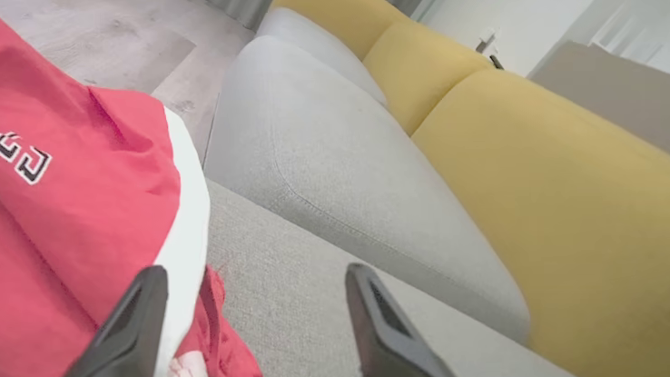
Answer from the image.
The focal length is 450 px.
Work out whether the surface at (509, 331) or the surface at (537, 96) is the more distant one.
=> the surface at (537, 96)
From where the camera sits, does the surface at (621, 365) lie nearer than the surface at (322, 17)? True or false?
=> true
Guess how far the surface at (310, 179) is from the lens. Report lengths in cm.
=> 64.7 cm
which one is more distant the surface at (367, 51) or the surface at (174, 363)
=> the surface at (367, 51)
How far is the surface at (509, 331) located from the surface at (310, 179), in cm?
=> 44.2 cm
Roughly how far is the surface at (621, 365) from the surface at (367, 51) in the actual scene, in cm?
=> 232.5 cm
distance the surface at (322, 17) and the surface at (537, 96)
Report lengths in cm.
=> 171.8 cm
